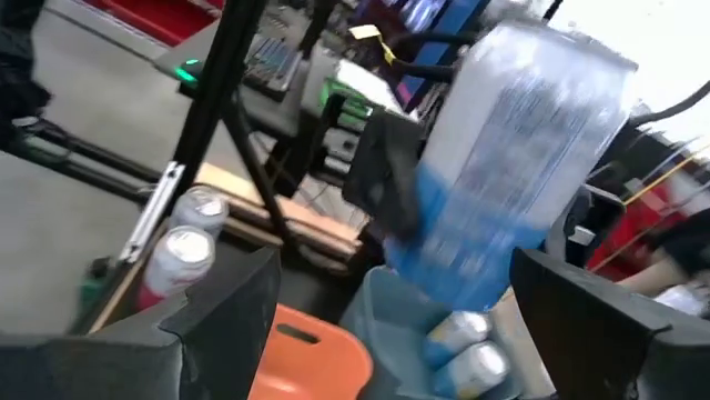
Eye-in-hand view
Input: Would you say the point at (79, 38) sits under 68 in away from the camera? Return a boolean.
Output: false
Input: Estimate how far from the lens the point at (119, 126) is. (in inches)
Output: The point at (119, 126) is at a depth of 72.6 in.
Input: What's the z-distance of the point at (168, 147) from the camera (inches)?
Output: The point at (168, 147) appears at a camera distance of 75.9 in.
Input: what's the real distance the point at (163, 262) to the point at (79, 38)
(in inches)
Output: Between the point at (163, 262) and the point at (79, 38), the distance is 103.4 in.
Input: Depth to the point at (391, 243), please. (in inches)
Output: The camera is separated from the point at (391, 243) by 6.7 in.
